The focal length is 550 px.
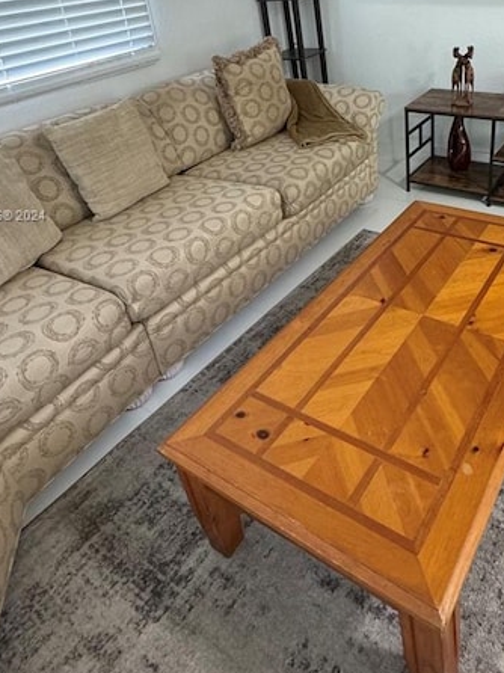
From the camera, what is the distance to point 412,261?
171cm

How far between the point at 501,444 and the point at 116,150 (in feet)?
6.00

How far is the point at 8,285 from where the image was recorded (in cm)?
196

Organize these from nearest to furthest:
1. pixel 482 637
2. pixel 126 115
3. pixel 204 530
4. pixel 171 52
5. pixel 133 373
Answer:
pixel 482 637, pixel 204 530, pixel 133 373, pixel 126 115, pixel 171 52

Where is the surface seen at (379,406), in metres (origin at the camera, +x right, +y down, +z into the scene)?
(0.30, 0.15, 1.30)

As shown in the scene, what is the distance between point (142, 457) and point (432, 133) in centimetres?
232

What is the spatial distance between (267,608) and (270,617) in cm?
2

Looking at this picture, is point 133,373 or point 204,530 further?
point 133,373

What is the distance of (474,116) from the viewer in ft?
7.97

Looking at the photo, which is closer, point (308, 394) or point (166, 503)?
point (308, 394)

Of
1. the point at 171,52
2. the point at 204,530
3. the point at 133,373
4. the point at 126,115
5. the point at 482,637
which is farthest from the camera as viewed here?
the point at 171,52

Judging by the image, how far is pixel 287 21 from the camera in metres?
3.17

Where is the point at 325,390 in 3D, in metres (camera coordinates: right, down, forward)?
(0.18, 0.12, 1.37)

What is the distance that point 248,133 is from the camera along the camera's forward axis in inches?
103

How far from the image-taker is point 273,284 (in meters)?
2.47

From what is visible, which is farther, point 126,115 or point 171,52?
point 171,52

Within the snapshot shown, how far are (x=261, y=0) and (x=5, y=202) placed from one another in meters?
2.03

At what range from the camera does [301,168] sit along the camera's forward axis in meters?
2.37

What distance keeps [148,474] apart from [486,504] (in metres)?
1.06

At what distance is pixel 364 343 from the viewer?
1.47 m

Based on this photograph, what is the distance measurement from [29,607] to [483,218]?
1.73m

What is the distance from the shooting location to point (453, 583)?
100cm

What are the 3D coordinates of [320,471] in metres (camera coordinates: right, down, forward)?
(0.15, 0.26, 1.21)
